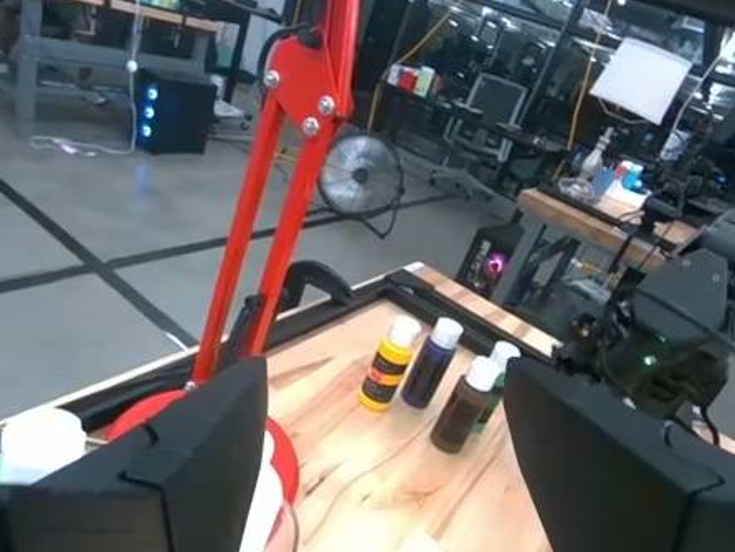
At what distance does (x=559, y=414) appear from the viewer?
8.5cm

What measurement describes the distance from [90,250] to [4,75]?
1.75m

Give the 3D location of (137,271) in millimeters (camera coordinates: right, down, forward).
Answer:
(-973, -17, 2223)

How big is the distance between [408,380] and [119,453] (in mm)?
527

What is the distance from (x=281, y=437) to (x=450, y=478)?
0.557ft

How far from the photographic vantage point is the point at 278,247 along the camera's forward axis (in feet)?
1.02

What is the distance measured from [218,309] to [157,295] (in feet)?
6.32

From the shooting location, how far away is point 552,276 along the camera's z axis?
2.93 metres

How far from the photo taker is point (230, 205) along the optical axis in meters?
3.18

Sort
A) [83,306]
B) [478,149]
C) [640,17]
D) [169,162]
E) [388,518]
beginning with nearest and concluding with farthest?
[388,518]
[83,306]
[169,162]
[640,17]
[478,149]

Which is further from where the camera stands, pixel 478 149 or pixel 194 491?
pixel 478 149

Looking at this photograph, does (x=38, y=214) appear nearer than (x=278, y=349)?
No

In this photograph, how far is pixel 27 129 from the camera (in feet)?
9.88

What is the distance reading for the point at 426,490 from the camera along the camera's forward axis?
1.551 ft

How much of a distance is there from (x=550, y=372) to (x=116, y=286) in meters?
2.22

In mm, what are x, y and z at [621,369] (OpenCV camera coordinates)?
(234, 86, 498)

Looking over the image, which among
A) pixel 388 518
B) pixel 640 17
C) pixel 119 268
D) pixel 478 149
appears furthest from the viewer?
pixel 478 149

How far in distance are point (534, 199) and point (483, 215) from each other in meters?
3.06

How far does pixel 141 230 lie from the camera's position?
255.2cm

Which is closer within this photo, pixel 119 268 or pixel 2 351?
pixel 2 351

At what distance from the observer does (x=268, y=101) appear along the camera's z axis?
29.6 cm

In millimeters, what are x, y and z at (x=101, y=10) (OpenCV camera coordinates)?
(-1589, -1582, 3129)

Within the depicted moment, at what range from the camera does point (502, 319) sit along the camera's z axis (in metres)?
0.85
